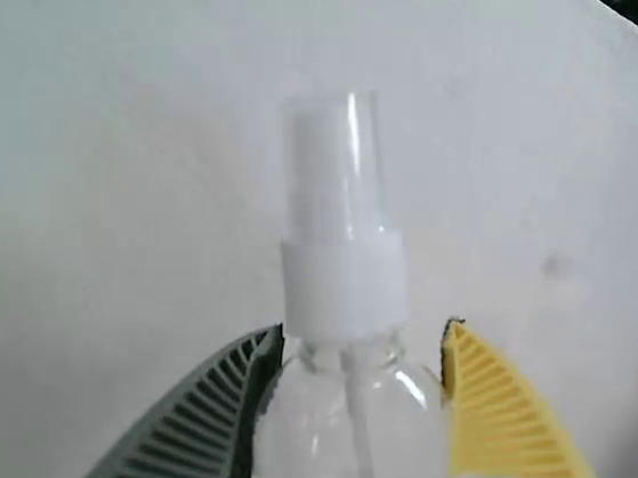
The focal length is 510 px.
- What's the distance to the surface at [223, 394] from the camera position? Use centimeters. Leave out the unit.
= 12.1
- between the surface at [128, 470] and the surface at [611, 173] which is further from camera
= surface at [611, 173]
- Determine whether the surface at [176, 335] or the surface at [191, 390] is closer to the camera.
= surface at [191, 390]
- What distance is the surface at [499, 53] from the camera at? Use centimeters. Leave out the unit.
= 31.5
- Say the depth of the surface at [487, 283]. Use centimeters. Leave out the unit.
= 23.8
